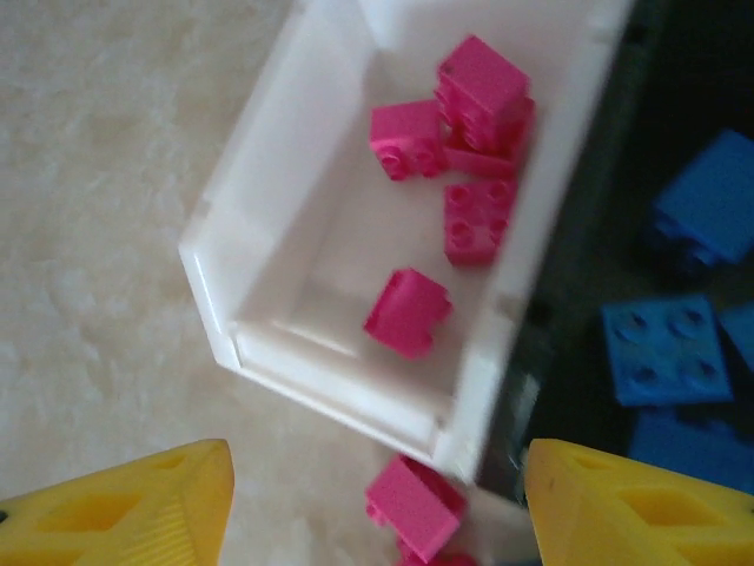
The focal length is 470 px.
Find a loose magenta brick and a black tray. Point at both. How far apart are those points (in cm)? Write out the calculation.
Loose magenta brick: pixel (412, 501), depth ≈ 16.7 cm
Black tray: pixel (689, 71), depth ≈ 16.6 cm
Difference in the image plane ≈ 18.6 cm
Depth difference = 16.7 − 16.6 = 0.1 cm
Straight-line distance = √(difference in the image plane² + depth difference²) = √(18.6² + 0.1²) = 18.6 cm
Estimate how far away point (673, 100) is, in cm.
18.3
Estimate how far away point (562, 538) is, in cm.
7.8
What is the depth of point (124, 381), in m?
0.26
